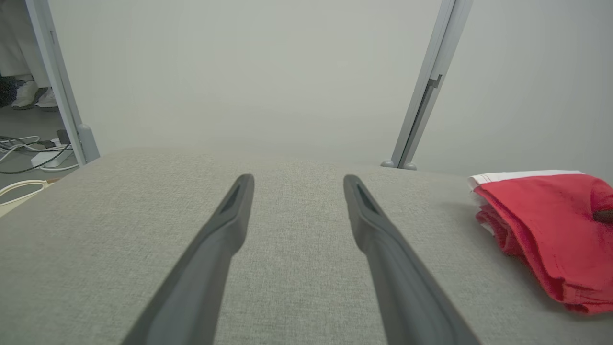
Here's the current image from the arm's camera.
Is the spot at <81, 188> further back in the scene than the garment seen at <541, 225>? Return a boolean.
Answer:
True
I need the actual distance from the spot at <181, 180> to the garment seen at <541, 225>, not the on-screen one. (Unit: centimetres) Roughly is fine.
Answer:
Roughly 42 centimetres.
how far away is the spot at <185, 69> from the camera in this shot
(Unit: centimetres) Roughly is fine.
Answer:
Roughly 63 centimetres.
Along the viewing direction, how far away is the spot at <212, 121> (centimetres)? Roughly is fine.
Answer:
Roughly 70 centimetres.
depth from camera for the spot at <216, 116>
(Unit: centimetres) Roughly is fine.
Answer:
Roughly 69 centimetres.
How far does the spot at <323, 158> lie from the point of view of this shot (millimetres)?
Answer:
Roughly 730 millimetres.
